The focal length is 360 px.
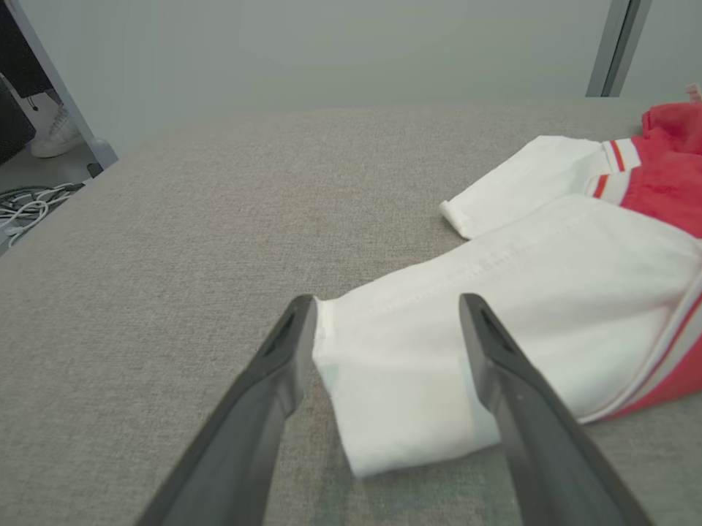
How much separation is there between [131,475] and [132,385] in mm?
40

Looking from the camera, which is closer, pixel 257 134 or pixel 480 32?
pixel 257 134

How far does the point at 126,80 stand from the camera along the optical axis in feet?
2.326

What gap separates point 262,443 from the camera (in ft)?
0.227

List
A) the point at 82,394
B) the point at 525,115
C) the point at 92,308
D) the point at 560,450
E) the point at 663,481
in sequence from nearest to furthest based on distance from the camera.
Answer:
the point at 560,450 < the point at 663,481 < the point at 82,394 < the point at 92,308 < the point at 525,115

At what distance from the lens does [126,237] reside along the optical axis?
0.257 meters

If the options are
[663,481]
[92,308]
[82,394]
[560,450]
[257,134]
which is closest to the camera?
[560,450]

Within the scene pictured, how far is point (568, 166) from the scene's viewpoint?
221 millimetres

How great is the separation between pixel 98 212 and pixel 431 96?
0.544m

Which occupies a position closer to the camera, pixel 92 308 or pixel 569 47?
pixel 92 308

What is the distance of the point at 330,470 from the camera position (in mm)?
127

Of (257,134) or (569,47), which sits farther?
(569,47)

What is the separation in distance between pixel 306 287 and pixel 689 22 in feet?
2.463

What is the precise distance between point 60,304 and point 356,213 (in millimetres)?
177

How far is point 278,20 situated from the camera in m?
0.604

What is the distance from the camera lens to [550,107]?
0.327 metres

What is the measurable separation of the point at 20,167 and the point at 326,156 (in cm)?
190.3

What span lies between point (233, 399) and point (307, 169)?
0.760 feet

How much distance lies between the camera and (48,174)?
1.510m

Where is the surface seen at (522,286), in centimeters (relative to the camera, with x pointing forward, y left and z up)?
(12.0, -6.0, -0.8)

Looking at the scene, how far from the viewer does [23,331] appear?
208mm

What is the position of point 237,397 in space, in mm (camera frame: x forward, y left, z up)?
(73, 22, -27)

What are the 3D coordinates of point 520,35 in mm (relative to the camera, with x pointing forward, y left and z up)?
(553, -272, 369)
